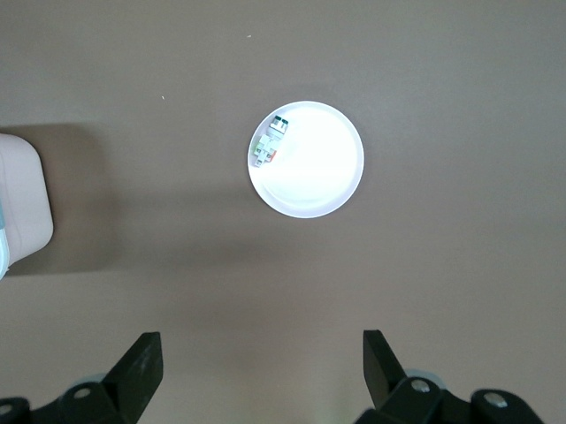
Range to the pink plate located at 309,181?
Answer: roughly 0.565 meters
In the wrist image, what vertical offset does the pink plate located at 309,181 have from the end effector's pointing axis?
Answer: 0.065 meters up
how far left or right do the fingers have to go to be in line with the pink plate located at 309,181
Answer: 0.056 meters right
